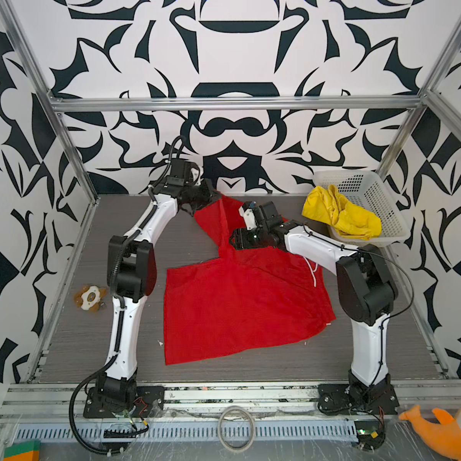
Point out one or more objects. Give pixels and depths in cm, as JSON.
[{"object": "aluminium frame crossbar", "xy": [382, 100], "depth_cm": 113.0}, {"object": "brown white paw toy", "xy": [90, 298], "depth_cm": 90.5}]
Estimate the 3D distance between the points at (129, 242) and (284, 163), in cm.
77.0
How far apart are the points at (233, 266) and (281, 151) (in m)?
0.48
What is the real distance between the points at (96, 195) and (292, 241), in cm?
93.6
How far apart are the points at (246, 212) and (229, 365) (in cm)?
44.8
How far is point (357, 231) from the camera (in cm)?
96.1
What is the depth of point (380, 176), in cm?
118.2
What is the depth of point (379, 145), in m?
1.11
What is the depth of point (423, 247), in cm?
96.2
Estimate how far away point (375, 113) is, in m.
1.01
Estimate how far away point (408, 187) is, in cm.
104.5
